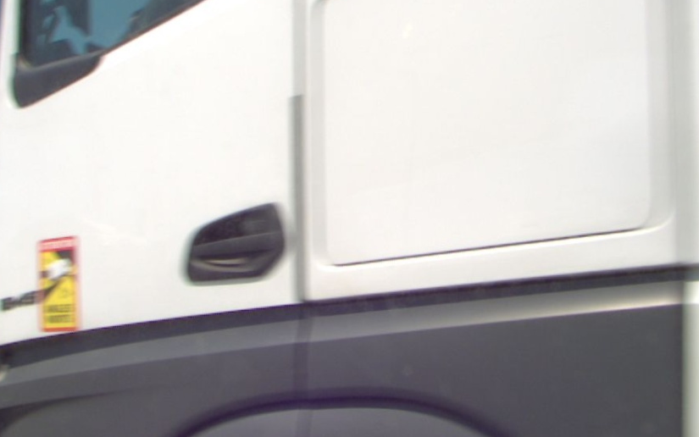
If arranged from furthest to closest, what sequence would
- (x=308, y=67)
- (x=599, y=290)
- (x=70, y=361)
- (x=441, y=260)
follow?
(x=70, y=361), (x=308, y=67), (x=441, y=260), (x=599, y=290)

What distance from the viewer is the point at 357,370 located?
1.73m

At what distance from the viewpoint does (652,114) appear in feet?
4.72

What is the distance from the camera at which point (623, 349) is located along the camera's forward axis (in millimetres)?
1512

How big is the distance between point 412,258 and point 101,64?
108 cm

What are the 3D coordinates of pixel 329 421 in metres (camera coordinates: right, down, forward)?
(-0.04, 0.42, 1.74)

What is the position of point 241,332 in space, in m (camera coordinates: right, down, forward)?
(-0.26, 0.26, 1.95)

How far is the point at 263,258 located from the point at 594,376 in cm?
81

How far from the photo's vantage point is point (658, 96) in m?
1.42

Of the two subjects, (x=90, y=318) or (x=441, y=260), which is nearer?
(x=441, y=260)

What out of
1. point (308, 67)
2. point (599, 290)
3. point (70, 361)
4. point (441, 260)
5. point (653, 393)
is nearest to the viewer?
point (653, 393)

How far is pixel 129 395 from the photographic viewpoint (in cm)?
207

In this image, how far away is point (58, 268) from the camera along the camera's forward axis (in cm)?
228

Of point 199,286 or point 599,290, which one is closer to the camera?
point 599,290

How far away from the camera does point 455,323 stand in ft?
5.41

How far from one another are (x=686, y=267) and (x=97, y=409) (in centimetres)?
147

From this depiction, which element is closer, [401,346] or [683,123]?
[683,123]

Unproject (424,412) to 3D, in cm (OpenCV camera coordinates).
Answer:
(15, 37, 163)

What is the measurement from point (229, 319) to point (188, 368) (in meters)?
0.18

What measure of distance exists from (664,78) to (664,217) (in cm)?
22

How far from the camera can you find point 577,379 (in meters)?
1.46

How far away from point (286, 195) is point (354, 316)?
1.08ft

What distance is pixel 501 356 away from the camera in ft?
5.15
